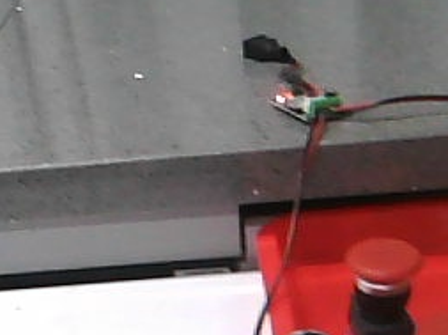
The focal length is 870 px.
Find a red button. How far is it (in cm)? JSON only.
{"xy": [383, 261], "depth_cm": 44.4}
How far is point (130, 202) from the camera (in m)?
0.56
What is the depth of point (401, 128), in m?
0.54
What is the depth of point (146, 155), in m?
0.55
